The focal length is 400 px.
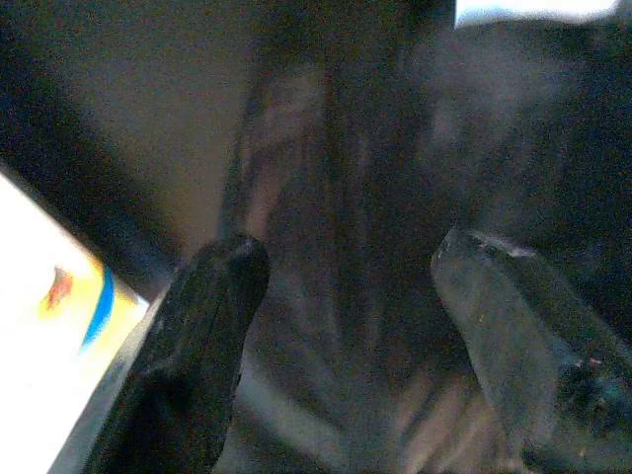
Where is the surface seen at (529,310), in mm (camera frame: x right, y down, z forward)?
(34, 12, 64)

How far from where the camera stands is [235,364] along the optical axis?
8.1cm

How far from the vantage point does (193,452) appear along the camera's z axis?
0.07 metres

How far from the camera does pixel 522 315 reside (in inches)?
2.60

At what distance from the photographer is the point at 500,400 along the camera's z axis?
75 mm

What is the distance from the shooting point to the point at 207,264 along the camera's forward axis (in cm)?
7.9

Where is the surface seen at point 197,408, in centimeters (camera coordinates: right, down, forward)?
(-1.9, 2.8, 6.4)

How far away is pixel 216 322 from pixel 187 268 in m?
0.02

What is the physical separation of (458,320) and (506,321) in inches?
0.93

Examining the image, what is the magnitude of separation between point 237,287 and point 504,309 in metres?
0.05

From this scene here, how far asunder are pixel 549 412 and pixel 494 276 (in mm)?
24

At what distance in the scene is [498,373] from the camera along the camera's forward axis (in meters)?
0.08

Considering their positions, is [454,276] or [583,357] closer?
[583,357]

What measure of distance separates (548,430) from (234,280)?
5.9 centimetres

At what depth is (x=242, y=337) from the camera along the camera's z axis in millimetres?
87

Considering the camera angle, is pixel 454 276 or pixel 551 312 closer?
pixel 551 312

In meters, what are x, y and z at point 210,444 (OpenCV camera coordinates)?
(-0.019, 0.037, 0.071)

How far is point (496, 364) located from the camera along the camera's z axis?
7.7cm

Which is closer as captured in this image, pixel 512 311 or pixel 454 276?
pixel 512 311

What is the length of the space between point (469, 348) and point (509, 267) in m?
0.03

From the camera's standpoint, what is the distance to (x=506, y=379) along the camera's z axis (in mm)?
73
